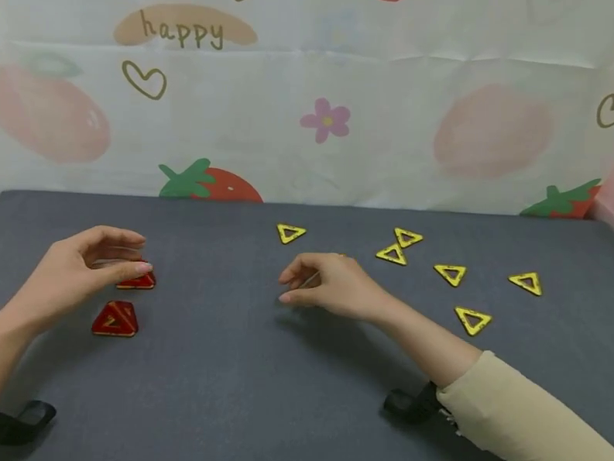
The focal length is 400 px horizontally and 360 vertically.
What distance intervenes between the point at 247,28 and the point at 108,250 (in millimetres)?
317

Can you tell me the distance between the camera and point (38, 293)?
0.340 m

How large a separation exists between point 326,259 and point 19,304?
0.282 m

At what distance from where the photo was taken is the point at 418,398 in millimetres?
377

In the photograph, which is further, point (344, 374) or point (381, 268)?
point (381, 268)

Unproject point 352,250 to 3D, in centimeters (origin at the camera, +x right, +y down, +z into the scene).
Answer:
(6.8, 3.4, 58.9)

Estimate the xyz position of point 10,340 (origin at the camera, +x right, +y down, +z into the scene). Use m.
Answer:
(-0.238, 0.098, 0.319)

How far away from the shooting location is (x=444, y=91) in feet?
1.706

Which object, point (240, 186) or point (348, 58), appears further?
point (240, 186)

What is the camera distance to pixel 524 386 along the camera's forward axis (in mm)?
320

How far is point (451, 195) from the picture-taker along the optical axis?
2.142 feet

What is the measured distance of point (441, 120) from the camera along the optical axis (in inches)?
21.80

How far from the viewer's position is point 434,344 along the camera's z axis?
0.359 m

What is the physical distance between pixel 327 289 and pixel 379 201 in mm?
301

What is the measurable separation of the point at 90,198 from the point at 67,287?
33.4 centimetres

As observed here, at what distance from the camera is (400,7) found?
44.1 cm

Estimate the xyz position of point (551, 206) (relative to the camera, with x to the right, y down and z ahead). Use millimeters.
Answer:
(409, -45, 664)

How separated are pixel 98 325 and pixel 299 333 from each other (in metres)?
0.232

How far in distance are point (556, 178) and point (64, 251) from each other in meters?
0.670

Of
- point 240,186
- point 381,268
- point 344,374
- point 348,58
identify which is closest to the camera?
point 344,374

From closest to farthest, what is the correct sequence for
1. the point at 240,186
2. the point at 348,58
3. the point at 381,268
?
1. the point at 348,58
2. the point at 381,268
3. the point at 240,186

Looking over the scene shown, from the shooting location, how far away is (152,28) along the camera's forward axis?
456 mm
